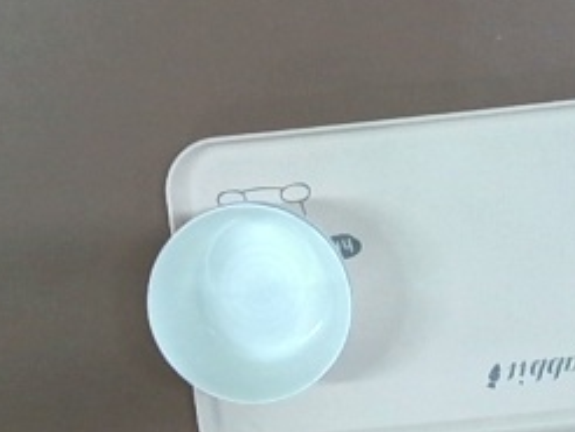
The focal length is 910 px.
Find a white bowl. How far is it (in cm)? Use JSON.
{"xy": [251, 293], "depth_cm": 56.8}
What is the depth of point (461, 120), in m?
0.567
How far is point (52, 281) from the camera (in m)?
0.585
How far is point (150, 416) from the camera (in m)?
0.595
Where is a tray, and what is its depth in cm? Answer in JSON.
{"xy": [501, 227], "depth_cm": 57.5}
